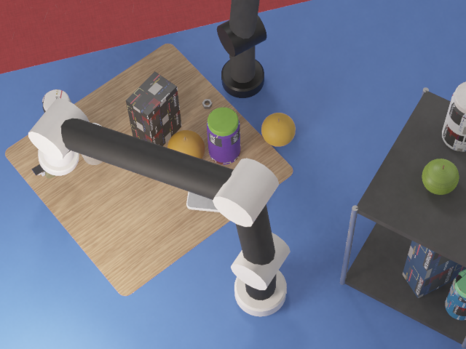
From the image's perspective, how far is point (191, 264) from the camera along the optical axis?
224.4 centimetres

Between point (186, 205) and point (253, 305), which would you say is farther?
point (186, 205)

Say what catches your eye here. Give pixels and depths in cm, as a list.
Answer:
- jar [223, 135]: 224.5 cm

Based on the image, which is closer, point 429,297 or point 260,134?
point 429,297

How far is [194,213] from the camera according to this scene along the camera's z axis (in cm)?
229.8

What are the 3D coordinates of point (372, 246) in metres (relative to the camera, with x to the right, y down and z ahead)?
(0.284, 0.148, 2.238)

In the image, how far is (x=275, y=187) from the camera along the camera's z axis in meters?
1.860

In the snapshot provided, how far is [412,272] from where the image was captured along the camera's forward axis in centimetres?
214.3

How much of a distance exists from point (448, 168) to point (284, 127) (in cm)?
50.8

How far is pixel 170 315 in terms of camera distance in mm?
2191

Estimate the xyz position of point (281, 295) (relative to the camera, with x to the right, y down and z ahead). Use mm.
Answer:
(96, 240, 2169)

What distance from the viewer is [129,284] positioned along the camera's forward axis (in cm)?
222.4

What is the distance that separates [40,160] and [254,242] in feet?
1.667

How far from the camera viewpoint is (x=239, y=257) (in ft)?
6.694

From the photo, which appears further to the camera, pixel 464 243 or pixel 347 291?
pixel 347 291

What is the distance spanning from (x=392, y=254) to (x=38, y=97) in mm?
853

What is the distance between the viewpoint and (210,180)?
1.860 m

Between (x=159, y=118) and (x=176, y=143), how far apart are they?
6.7cm
